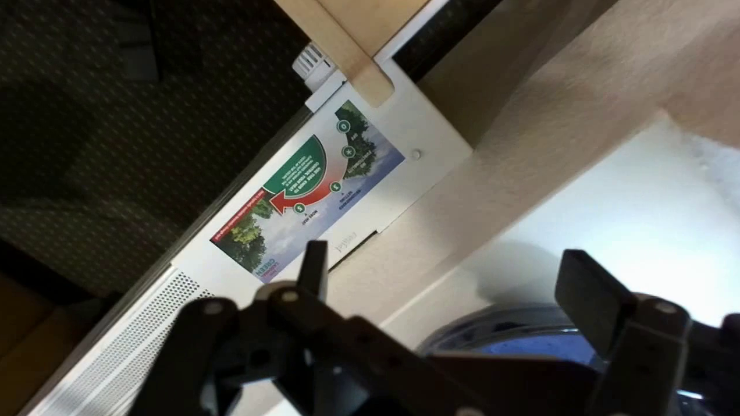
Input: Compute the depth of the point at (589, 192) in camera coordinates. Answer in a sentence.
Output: From the viewpoint of this photo, the point at (589, 192) is 23.3 cm away.
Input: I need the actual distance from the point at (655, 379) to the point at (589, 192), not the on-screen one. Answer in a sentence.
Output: From the point at (655, 379) to the point at (589, 192) it is 16.9 cm.
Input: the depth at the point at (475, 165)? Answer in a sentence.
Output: Looking through the camera, the point at (475, 165) is about 38.2 cm away.
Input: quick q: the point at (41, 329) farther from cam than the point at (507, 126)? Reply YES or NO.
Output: YES
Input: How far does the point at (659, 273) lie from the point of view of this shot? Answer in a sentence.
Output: Looking through the camera, the point at (659, 273) is about 24.2 cm away.
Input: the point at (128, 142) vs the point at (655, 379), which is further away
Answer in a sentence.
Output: Of the point at (128, 142) and the point at (655, 379), the one farther from the camera is the point at (128, 142).
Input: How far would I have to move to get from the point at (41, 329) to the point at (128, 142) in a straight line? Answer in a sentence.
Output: The distance of the point at (41, 329) from the point at (128, 142) is about 50.4 cm.
